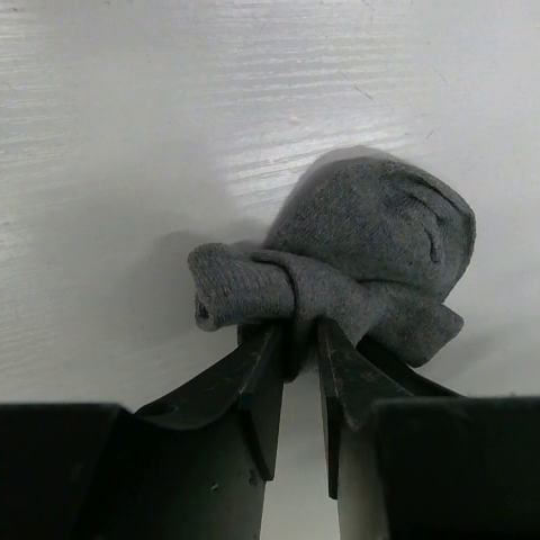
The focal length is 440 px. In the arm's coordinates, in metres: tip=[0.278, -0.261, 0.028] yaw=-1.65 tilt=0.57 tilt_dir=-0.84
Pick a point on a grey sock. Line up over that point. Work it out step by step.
Grey sock: pixel (368, 253)
Going straight down, the gripper lands at: (300, 324)
Error right in the image ≈ 0.029 m
Error up in the image ≈ 0.018 m
Image right, in the arm's axes = (cos(yaw), sin(yaw)) = (cos(-1.65), sin(-1.65)) = (-0.079, -0.997)
Image up, in the arm's axes = (-sin(yaw), cos(yaw)) = (0.997, -0.079)
Move = error right × image right + error up × image up = 0.029 × (-0.079, -0.997) + 0.018 × (0.997, -0.079) = (0.016, -0.030) m
Target = tip + move = (0.278, -0.261) + (0.016, -0.030) = (0.294, -0.291) m
Length of the move = √(0.016² + (-0.030)²) = 0.034 m
Lined up to begin with (within 0.02 m)? 0.034 ≥ 0.02, so no
